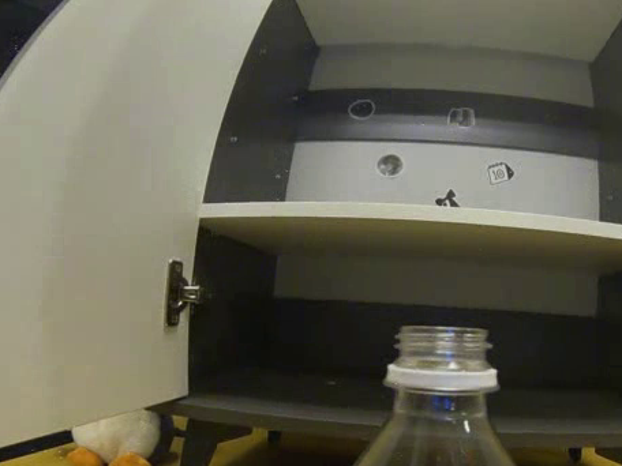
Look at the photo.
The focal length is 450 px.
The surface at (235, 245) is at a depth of 49.7 centimetres.
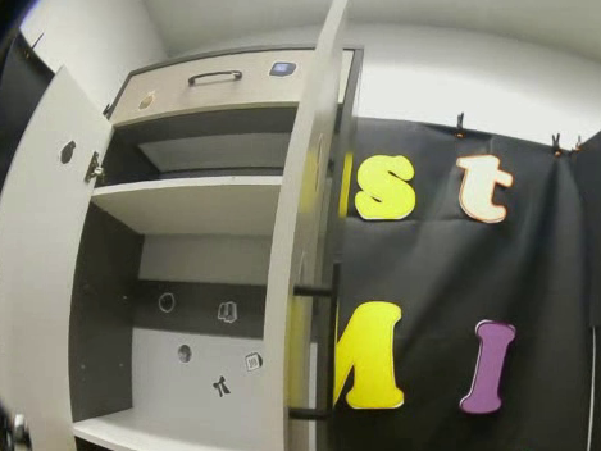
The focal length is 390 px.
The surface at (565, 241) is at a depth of 97.1 centimetres.
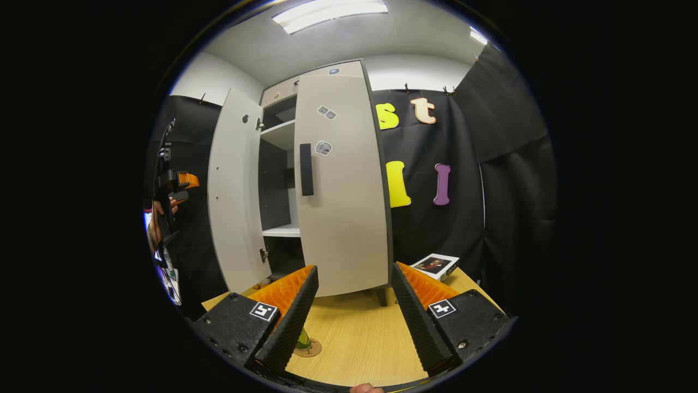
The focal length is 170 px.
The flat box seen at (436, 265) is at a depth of 52.8 centimetres.
